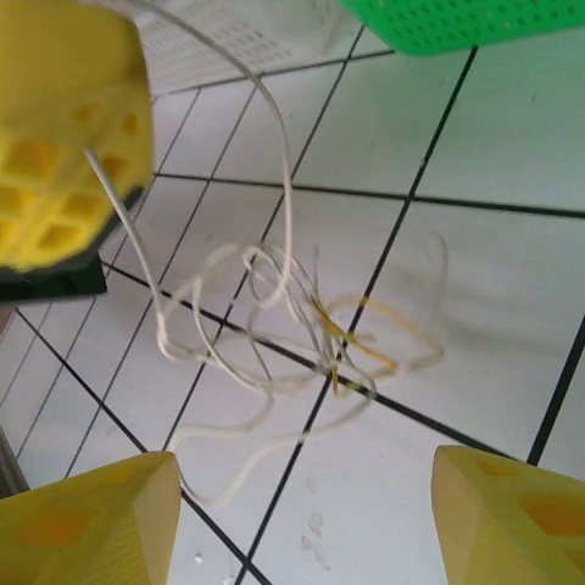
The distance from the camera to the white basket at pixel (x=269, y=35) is 32.5 cm.
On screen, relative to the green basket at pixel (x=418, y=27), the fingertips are lower.
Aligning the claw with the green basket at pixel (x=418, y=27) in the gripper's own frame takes 6.2 cm to the right and 8.7 cm up.
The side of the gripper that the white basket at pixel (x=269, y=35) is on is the left.
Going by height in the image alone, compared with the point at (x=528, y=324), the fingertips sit lower.
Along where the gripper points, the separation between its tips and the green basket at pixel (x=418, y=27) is 21.4 cm.
